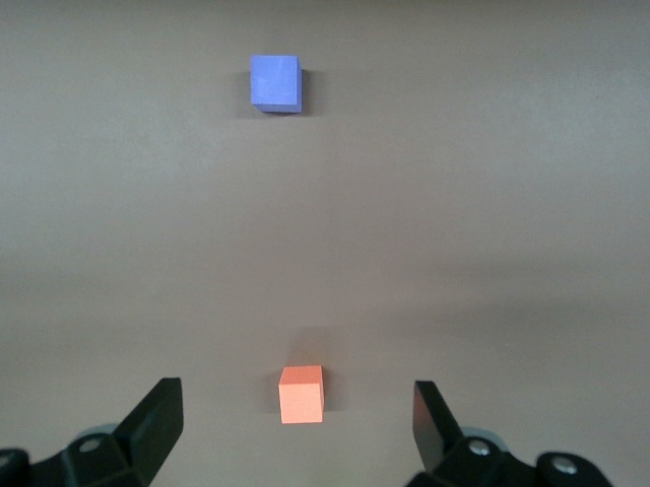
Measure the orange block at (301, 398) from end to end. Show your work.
True size ≈ 8.1 cm
Edges: (300, 366), (302, 422)
Size in the image = √((302 − 300)² + (422 − 366)²) = 56 px
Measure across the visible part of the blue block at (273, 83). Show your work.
True size ≈ 6.3 cm
Edges: (251, 83), (301, 83)
Size in the image = 301 − 251 = 50 px
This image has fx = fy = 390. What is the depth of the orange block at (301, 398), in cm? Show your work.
Distance from the camera = focal length × true size / size in the image = 390 × 8.1 / 56 = 56.4 cm
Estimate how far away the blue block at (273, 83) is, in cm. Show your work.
Distance from the camera = focal length × true size / size in the image = 390 × 6.3 / 50 = 49.1 cm
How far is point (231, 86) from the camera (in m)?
0.554
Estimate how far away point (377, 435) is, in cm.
64.9
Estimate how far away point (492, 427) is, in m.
0.643
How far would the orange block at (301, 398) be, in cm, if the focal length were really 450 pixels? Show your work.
Distance from the camera = focal length × true size / size in the image = 450 × 8.1 / 56 = 65.1 cm
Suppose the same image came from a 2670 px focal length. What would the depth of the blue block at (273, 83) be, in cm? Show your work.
Distance from the camera = focal length × true size / size in the image = 2670 × 6.3 / 50 = 336.4 cm
